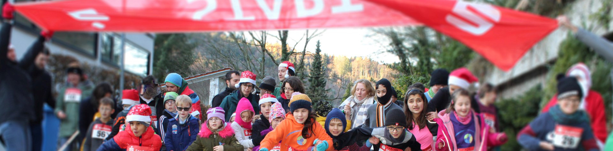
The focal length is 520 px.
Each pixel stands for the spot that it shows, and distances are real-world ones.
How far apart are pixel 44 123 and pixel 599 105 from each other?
4125 mm

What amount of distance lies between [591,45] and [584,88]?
289 millimetres

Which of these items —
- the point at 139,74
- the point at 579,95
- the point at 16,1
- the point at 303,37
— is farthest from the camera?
the point at 303,37

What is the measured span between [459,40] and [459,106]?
1.89ft

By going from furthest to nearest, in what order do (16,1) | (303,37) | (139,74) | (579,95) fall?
1. (303,37)
2. (139,74)
3. (16,1)
4. (579,95)

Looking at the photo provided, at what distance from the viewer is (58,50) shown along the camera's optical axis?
422 cm

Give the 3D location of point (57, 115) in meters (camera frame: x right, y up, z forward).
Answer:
(-2.02, -0.33, 4.18)

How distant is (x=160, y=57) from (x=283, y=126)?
1.74 metres

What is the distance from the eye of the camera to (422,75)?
22.5 feet

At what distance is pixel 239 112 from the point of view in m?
6.63

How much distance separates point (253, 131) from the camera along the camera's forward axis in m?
6.57

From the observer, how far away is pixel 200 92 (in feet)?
24.1

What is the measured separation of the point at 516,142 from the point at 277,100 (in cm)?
383

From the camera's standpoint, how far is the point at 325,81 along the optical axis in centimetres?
773

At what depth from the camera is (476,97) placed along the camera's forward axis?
3889mm

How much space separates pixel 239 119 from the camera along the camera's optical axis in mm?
6617

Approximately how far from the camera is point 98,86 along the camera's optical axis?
4.36 m

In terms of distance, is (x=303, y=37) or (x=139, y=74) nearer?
(x=139, y=74)

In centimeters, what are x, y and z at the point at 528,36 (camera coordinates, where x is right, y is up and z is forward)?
(160, 28, 372)

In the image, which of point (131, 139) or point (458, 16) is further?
point (131, 139)

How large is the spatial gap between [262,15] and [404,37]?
1467 mm

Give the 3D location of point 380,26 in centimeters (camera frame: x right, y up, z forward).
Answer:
(62, 41, 430)

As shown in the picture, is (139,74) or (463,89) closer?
(463,89)
